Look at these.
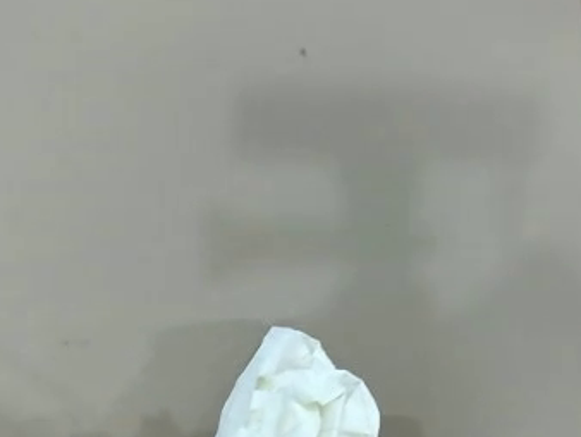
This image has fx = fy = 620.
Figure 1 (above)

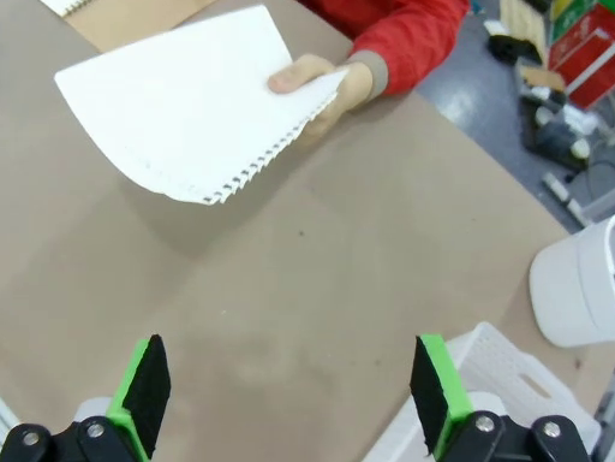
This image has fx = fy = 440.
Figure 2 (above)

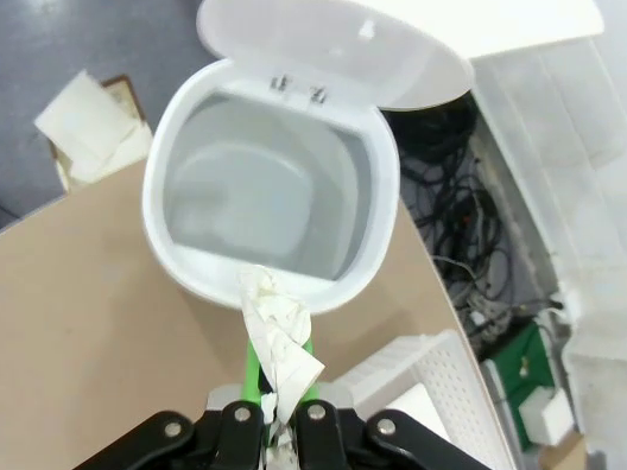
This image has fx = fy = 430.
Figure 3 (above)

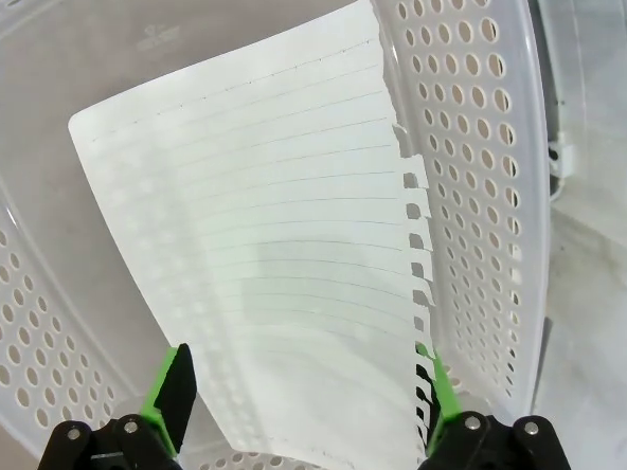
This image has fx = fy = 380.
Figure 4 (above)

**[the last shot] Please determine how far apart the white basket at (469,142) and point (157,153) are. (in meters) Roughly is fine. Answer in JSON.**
{"estimate_m": 0.12}

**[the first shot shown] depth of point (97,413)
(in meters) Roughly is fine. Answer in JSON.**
{"estimate_m": 0.16}

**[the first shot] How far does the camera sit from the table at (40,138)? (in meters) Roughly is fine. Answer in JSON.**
{"estimate_m": 0.17}

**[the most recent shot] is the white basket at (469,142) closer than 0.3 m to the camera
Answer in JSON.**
{"estimate": true}

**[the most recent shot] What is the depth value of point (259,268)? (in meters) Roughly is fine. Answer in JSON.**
{"estimate_m": 0.17}

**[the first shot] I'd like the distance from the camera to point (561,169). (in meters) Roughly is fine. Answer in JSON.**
{"estimate_m": 0.16}

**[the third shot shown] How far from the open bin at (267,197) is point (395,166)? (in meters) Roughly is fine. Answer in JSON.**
{"estimate_m": 0.14}

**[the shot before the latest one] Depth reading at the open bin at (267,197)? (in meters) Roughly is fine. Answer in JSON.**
{"estimate_m": 0.35}

